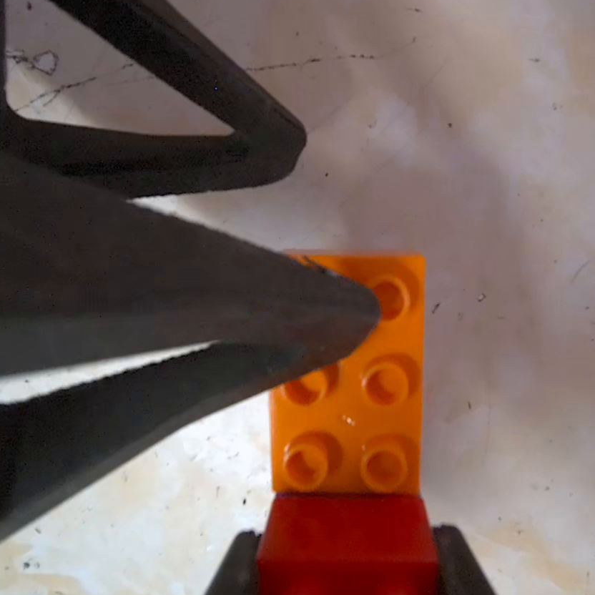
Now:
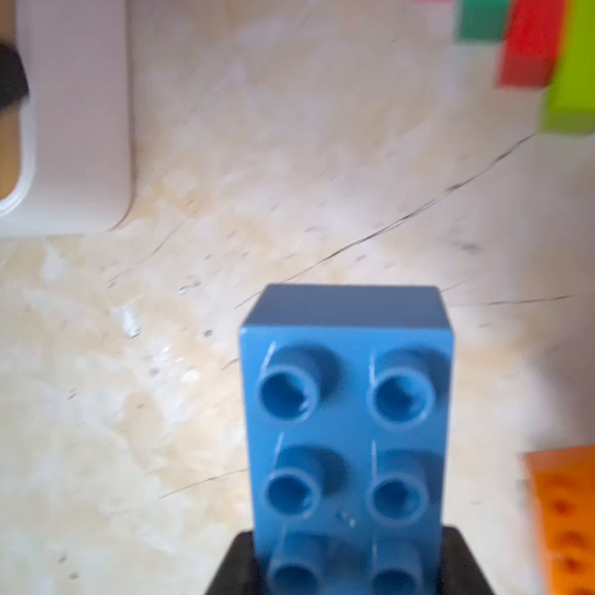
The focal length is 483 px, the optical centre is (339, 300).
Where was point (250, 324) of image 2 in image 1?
moved
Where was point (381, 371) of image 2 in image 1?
moved
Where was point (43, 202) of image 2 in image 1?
out of view
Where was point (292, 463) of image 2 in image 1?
moved
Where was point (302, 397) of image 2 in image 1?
moved
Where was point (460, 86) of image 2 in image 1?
out of view
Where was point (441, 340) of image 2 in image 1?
moved
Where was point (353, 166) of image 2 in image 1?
out of view
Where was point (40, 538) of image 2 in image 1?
out of view
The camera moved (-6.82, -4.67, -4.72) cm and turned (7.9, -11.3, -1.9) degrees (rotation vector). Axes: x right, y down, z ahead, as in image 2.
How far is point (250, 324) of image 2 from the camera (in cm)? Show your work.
Match in image 1: it moved, so can't triangulate
Estimated depth ≈ 7.3 cm
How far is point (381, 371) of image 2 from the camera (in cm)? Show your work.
Match in image 1: it moved, so can't triangulate
Estimated depth ≈ 6.8 cm
